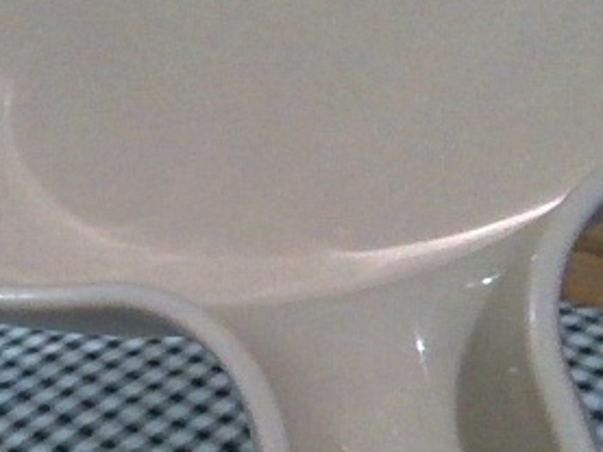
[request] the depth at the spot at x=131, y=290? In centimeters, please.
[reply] approx. 8.7 centimeters
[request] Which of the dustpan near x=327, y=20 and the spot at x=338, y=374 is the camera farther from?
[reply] the dustpan near x=327, y=20
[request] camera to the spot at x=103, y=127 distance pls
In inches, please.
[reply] approx. 7.0 inches
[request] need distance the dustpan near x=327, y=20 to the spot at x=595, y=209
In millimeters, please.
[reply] approx. 102 millimeters
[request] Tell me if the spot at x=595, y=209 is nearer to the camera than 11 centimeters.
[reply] yes
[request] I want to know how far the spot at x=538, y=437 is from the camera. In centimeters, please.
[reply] approx. 7.7 centimeters
